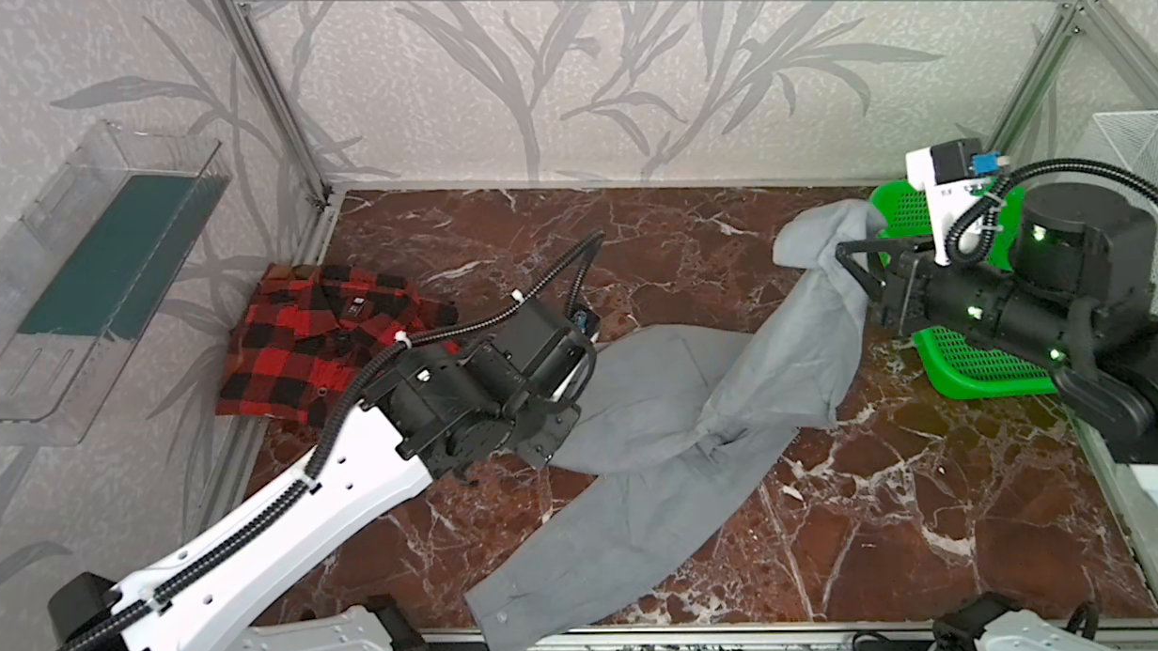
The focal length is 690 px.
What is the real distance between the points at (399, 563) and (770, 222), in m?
0.772
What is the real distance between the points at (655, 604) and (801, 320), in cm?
39.7
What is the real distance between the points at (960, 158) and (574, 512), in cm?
62.9
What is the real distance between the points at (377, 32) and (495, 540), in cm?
75.0
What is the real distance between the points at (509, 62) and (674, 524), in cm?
72.2
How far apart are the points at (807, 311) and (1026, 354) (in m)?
0.220
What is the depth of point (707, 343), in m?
0.962
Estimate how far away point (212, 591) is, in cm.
40.3
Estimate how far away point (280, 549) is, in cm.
42.0
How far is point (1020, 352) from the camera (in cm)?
48.1
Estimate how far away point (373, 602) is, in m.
0.674
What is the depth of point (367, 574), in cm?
83.5
